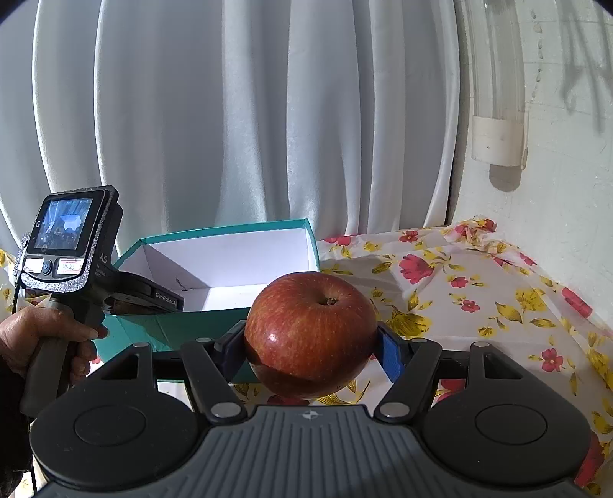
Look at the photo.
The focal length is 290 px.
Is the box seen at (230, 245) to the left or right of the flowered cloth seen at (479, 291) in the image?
left
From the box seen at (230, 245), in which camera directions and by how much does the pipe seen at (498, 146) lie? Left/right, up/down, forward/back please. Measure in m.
0.43m to the right, 0.16m up, 0.06m back
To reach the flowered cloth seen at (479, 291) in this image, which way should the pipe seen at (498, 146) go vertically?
down
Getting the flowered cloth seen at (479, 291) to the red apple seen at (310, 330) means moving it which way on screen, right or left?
left
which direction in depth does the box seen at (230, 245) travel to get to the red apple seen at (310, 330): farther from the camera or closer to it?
closer
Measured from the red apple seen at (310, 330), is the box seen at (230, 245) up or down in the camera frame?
up
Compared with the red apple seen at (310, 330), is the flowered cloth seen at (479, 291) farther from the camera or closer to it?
farther
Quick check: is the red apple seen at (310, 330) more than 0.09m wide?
no
